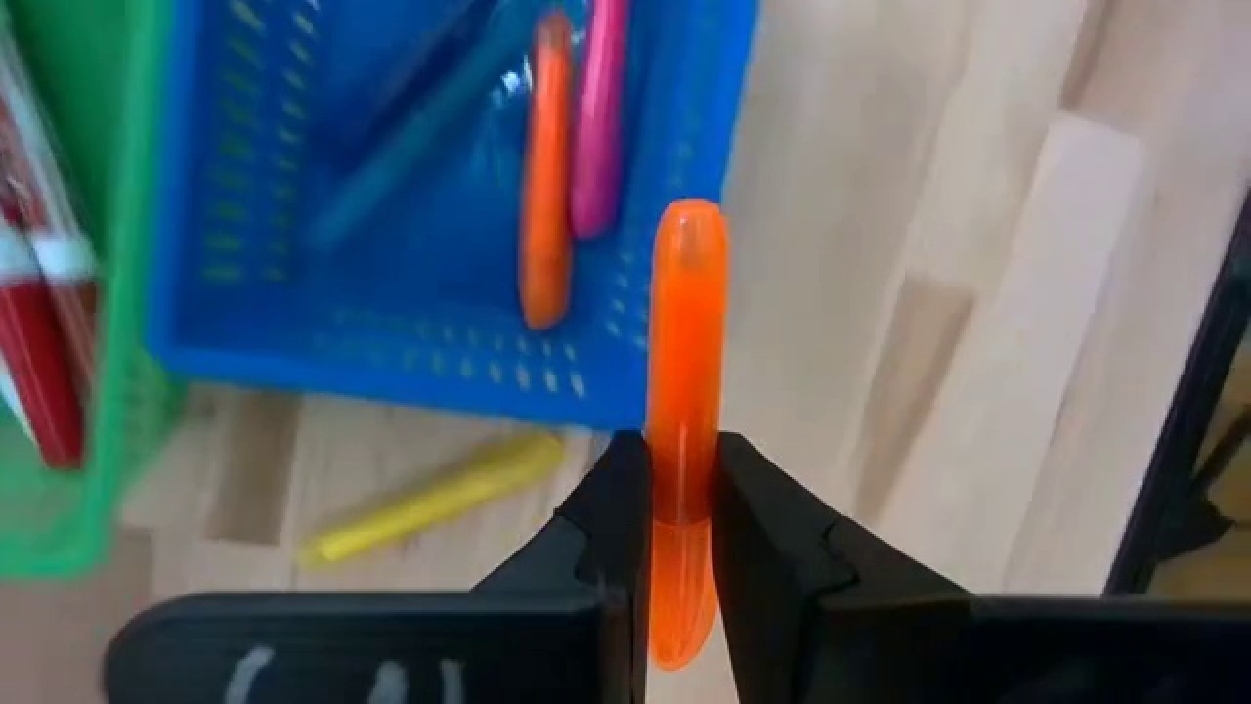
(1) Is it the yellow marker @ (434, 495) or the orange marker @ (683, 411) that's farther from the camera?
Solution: Probably the yellow marker.
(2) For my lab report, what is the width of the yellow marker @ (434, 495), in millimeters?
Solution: My estimate is 15 millimeters.
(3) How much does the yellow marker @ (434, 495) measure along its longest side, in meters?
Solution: It's 0.088 meters long.
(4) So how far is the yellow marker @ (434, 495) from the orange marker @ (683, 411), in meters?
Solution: Roughly 0.124 meters.
